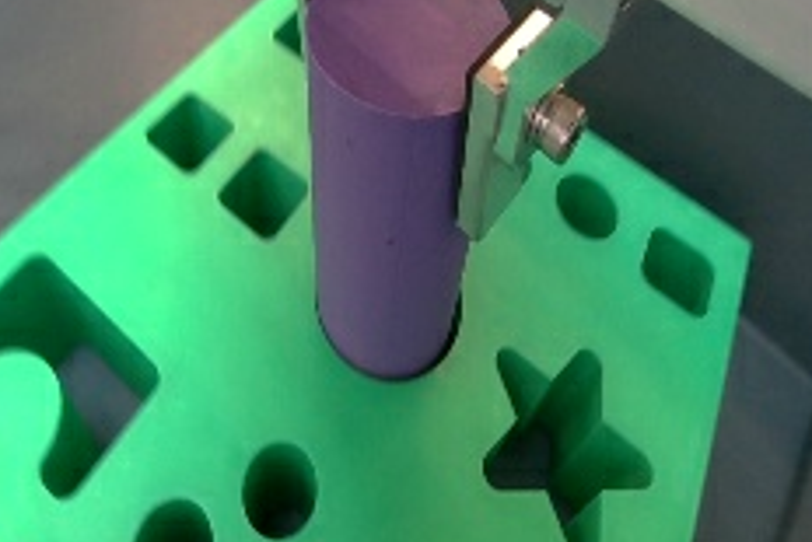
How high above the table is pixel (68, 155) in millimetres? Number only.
0
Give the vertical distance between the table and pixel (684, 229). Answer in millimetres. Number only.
48
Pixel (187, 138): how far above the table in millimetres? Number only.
35
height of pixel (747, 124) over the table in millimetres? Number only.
59
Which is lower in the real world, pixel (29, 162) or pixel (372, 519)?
pixel (29, 162)
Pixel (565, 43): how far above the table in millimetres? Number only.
150
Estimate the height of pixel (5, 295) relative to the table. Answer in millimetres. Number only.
46
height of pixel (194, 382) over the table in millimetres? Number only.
50
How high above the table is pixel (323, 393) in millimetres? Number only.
49
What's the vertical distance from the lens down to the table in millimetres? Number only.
211
